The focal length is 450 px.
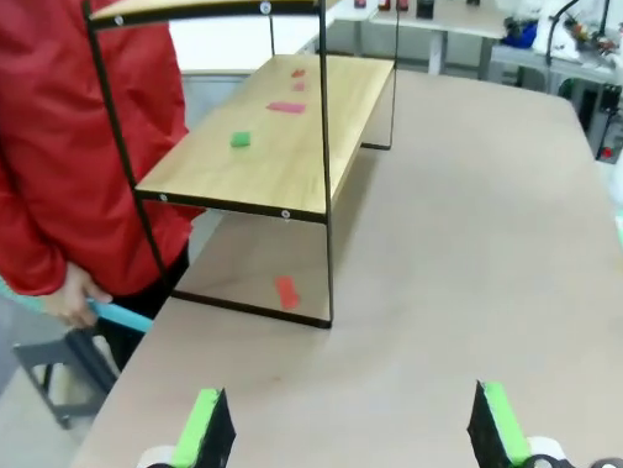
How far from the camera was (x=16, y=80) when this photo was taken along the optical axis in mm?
450

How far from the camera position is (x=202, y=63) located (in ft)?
3.922

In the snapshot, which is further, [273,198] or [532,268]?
[532,268]

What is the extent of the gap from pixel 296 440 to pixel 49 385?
1.322 metres

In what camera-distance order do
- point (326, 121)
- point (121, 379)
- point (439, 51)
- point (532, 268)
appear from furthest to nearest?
point (439, 51) > point (532, 268) > point (121, 379) > point (326, 121)

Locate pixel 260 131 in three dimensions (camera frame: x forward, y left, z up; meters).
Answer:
(0.497, 0.058, 0.116)

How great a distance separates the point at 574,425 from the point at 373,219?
37.7cm

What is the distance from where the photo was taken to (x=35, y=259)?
1.837ft

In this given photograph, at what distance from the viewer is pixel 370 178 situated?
2.304 feet

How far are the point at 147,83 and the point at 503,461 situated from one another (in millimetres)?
716

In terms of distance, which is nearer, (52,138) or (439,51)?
(52,138)

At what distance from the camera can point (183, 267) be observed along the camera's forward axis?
0.889 meters

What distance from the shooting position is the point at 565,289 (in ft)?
1.657

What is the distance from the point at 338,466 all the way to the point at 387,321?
0.579 ft

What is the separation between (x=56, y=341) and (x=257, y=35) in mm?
1107

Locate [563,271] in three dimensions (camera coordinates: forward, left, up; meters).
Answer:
(0.530, -0.334, -0.045)

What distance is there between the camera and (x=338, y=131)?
19.25 inches

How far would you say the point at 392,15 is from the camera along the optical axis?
1.917 m

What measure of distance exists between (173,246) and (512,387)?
1.948 ft

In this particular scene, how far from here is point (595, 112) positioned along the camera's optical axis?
5.837 ft

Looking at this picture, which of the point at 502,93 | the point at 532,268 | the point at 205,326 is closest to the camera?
the point at 205,326

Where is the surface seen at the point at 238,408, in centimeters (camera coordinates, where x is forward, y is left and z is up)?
(41.4, 7.3, -17.0)

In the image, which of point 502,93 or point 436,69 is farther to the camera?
point 436,69
